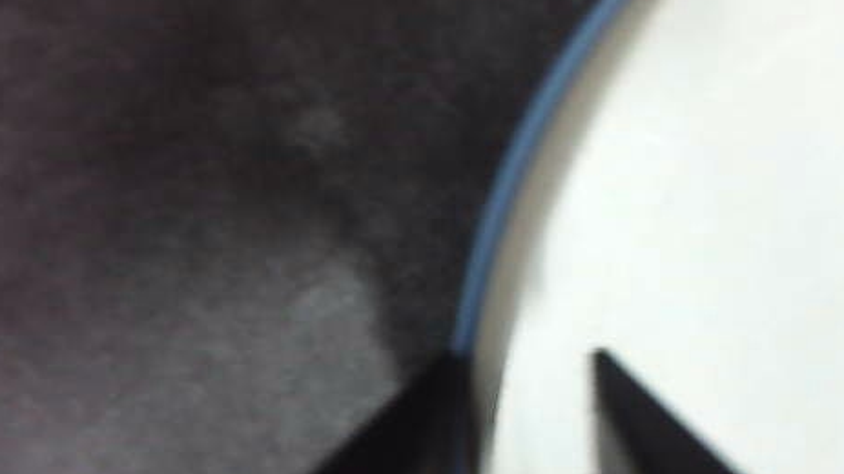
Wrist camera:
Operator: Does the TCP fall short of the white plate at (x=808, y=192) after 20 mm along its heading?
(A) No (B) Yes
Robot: B
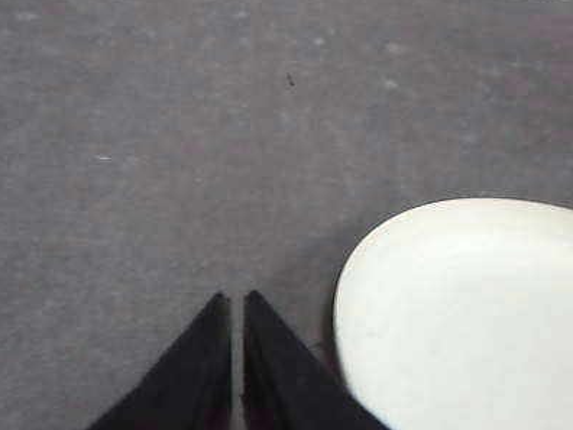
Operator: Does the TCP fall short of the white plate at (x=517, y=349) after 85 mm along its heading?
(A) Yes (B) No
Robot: A
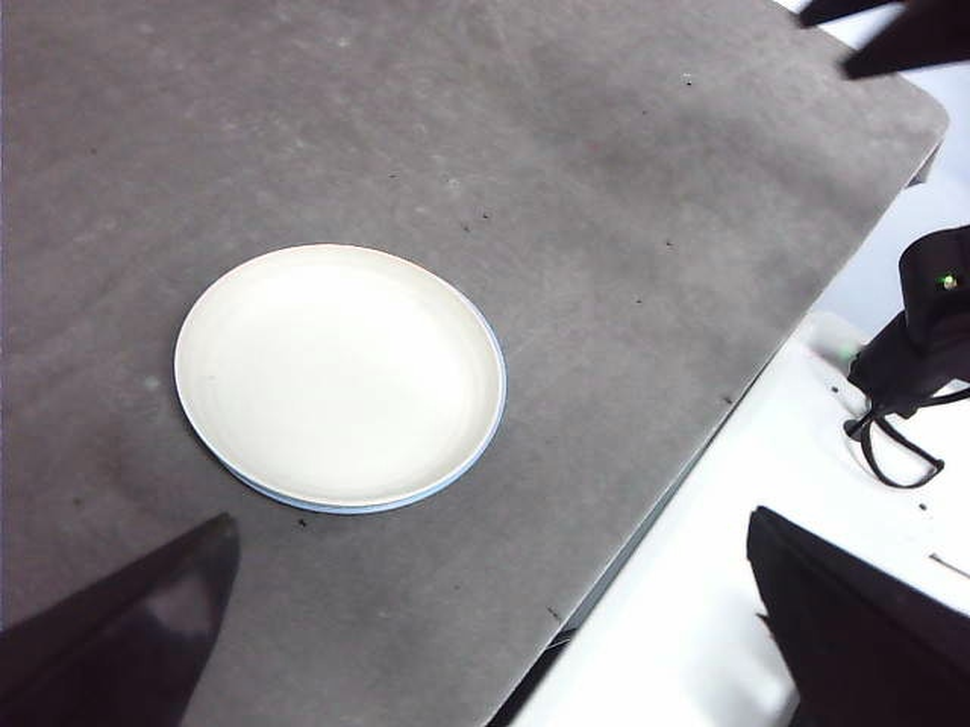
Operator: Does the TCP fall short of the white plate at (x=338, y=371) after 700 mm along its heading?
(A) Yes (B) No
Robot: B
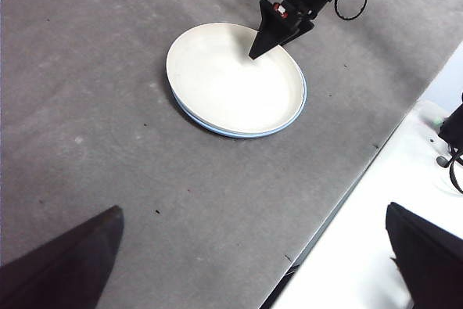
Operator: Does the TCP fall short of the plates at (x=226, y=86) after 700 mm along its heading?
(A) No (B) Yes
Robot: A
